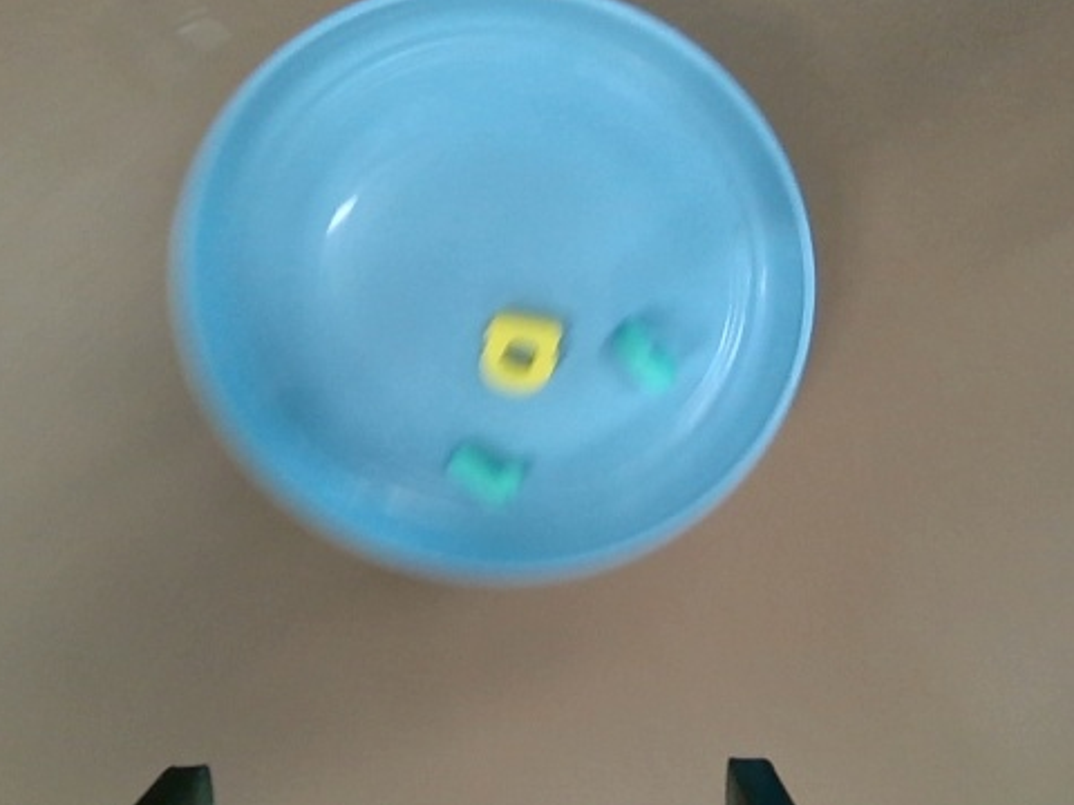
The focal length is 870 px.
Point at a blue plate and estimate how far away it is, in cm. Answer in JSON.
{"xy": [491, 110], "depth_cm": 25.5}
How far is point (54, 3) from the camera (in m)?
0.247
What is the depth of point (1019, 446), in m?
0.317
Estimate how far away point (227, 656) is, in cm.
37.3
